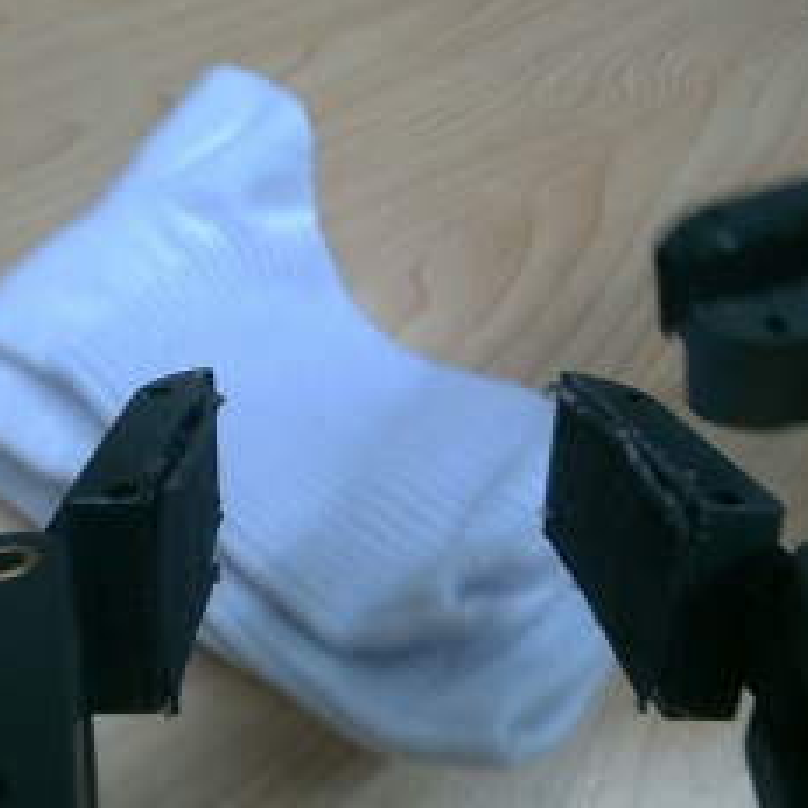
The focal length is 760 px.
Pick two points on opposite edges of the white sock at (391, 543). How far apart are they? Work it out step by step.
Actual size ≈ 13.1 cm
Opposite edges: (75, 227), (575, 727)
Apparent size = √((575 - 75)² + (727 - 227)²) = 707 px
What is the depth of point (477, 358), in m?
0.20
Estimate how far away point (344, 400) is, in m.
0.16
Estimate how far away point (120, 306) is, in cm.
15.3
